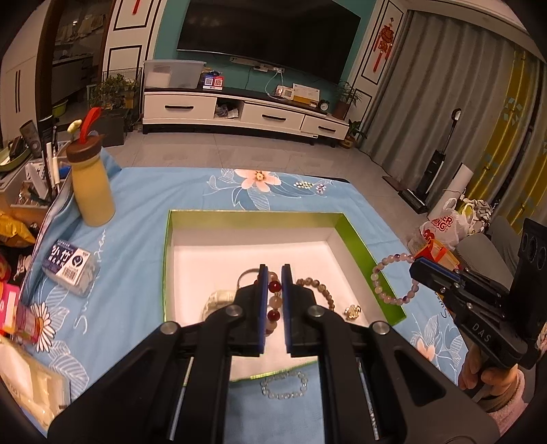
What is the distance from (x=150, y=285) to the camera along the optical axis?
23.2cm

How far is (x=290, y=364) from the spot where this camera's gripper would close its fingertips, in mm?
165

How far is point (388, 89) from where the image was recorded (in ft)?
6.599

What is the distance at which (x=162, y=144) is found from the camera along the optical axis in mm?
1373

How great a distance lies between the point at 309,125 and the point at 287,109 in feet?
1.019

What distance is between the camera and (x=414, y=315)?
0.993 feet

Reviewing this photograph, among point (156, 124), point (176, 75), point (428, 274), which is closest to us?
point (428, 274)

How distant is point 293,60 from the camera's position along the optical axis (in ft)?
5.268

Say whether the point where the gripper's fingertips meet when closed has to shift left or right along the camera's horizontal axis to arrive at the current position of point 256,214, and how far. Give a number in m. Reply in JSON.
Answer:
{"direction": "left", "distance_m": 0.024}

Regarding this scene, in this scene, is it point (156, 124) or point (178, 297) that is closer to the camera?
point (178, 297)

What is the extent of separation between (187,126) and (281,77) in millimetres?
1031

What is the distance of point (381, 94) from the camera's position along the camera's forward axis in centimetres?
212.3

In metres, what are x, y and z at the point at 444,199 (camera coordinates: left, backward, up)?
(-1.611, -1.493, 0.157)

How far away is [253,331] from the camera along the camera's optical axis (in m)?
0.069

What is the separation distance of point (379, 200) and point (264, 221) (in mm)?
1638

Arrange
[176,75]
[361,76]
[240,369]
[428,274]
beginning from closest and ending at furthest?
1. [428,274]
2. [240,369]
3. [176,75]
4. [361,76]

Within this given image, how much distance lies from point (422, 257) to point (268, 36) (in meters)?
2.067

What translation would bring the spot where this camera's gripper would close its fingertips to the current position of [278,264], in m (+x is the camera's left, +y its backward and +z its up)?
(-0.008, -0.192, -0.040)

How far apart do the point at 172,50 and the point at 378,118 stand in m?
2.479

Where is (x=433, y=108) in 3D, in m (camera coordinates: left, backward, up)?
(-1.717, -1.534, 1.167)

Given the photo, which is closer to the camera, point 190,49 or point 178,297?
point 178,297

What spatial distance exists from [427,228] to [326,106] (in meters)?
1.627

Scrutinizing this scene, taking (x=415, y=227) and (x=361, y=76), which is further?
(x=361, y=76)

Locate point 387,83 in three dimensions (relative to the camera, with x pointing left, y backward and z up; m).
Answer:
(-1.466, -1.997, 1.703)

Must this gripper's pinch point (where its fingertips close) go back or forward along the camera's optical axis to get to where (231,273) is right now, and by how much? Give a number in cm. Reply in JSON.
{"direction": "forward", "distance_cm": 15.8}

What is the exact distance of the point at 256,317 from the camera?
0.076 m

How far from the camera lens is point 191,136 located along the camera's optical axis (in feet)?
5.181
